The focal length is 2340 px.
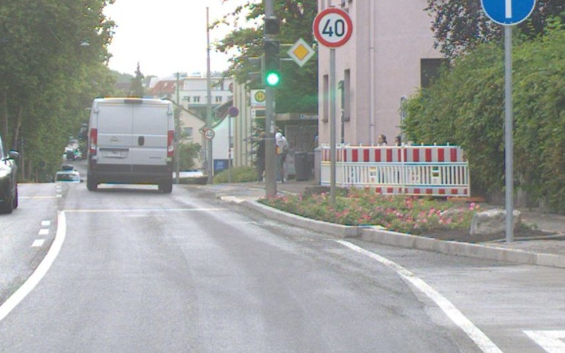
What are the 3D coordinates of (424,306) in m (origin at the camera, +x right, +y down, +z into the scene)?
(1.14, 1.03, 18.72)

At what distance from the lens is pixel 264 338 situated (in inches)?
623

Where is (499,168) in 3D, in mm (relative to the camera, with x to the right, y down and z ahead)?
(3811, -137, 41075)

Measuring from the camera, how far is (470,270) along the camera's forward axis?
23.1 meters

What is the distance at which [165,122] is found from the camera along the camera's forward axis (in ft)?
180

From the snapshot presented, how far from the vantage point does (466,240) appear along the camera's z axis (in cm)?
2597

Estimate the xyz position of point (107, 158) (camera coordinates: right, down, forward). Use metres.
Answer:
(-4.14, -0.42, 55.15)

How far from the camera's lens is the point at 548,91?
34716 millimetres

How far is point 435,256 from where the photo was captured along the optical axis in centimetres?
2538

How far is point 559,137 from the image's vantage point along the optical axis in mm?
35601

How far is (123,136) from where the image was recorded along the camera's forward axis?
180ft

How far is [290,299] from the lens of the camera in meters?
19.2
